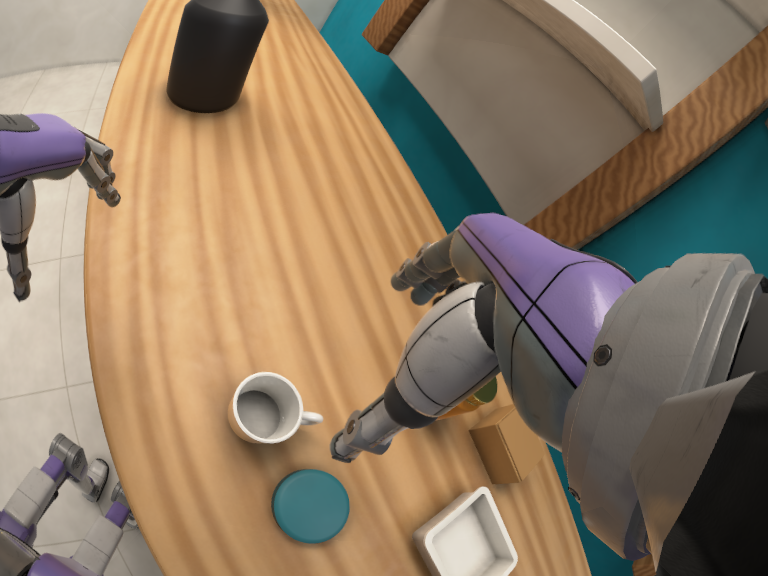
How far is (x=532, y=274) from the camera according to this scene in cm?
7.3

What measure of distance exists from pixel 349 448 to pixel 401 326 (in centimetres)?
46.2

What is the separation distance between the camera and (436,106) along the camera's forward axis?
1285 millimetres

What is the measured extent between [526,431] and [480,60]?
1.330 metres

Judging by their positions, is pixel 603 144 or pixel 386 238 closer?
pixel 386 238

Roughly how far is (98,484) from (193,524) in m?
0.987

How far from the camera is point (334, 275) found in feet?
1.860

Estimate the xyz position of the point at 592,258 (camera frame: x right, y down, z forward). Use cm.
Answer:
(5.3, -0.7, 7.0)

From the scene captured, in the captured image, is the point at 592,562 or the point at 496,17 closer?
the point at 496,17

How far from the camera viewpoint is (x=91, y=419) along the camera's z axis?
2.660 ft

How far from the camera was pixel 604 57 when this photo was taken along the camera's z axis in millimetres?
458

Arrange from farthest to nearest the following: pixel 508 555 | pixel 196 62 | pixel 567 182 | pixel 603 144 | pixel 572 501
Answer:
pixel 572 501
pixel 567 182
pixel 603 144
pixel 196 62
pixel 508 555

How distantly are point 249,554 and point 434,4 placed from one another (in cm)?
196.8

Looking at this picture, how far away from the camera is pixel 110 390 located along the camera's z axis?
28.9cm

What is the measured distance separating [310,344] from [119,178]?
44.8 centimetres

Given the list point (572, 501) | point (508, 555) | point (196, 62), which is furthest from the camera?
point (572, 501)

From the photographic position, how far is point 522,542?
49.1cm

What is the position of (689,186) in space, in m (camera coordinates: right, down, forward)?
(0.934, -0.310, 0.638)

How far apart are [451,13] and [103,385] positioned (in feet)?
5.702

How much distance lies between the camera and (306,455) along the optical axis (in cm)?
39.6

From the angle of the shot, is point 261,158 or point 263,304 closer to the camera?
point 263,304

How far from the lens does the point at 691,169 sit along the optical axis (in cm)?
62.4

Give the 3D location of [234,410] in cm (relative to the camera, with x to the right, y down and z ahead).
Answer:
(-15.7, 12.8, 29.8)
